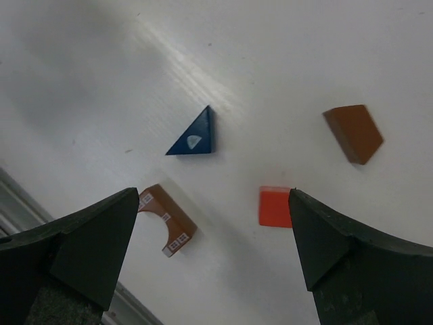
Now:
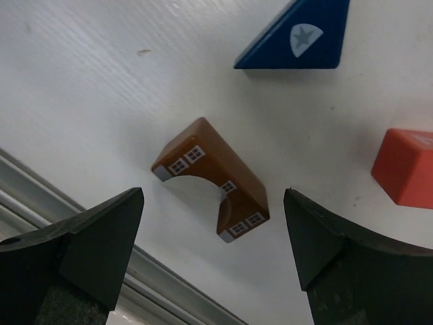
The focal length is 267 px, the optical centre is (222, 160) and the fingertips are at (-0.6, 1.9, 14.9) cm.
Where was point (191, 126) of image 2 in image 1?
[149, 186]
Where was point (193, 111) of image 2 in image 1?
[152, 180]
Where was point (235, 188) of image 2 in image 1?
[170, 217]
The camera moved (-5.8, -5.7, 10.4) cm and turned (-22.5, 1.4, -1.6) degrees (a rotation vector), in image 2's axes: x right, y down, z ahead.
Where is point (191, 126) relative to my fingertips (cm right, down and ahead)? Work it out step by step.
In image 1: (149, 186)
Lens distortion: small
Without the rotation = (149, 186) rotated by (22.5, -1.4, 1.6) degrees = (139, 76)
Shift in x = 139 - 191 = -52 px
Pixels from centre = 139 - 222 = -83 px
Depth = (focal length · move right - pixels from centre · move ahead) / shift = (267 · (-5.8) - (-83) · 10.4) / (-52) = (-1548.6 - (-863.2)) / (-52) = -685.4 / (-52) = 13.2 cm
Right of the camera = (x - centre x) · depth / focal length = (191 - 222) · 13.2 / 267 = -1.5 cm
Down from the camera = (y - centre y) · depth / focal length = (126 - 160) · 13.2 / 267 = -1.7 cm
From the fingertips = (right, down, depth) - fingertips = (-1.5, -1.7, 13.2) - (-0.6, 1.9, 14.9) = (-0.9, -3.6, -1.7) cm
Is that point where the fingertips would close? no
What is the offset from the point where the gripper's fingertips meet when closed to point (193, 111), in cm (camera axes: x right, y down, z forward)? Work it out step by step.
In image 1: (152, 180)
Lens distortion: small
Without the rotation = (152, 180) rotated by (22.5, -1.4, 1.6) degrees = (142, 70)
Shift in x = 142 - 193 = -51 px
Pixels from centre = 142 - 222 = -80 px
Depth = (focal length · move right - pixels from centre · move ahead) / shift = (267 · (-5.8) - (-80) · 10.4) / (-51) = (-1548.6 - (-832)) / (-51) = -716.6 / (-51) = 14.1 cm
Right of the camera = (x - centre x) · depth / focal length = (193 - 222) · 14.1 / 267 = -1.5 cm
Down from the camera = (y - centre y) · depth / focal length = (111 - 160) · 14.1 / 267 = -2.6 cm
From the fingertips = (right, down, depth) - fingertips = (-1.5, -2.6, 14.1) - (-0.6, 1.9, 14.9) = (-0.9, -4.5, -0.8) cm
Is that point where the fingertips would close? no
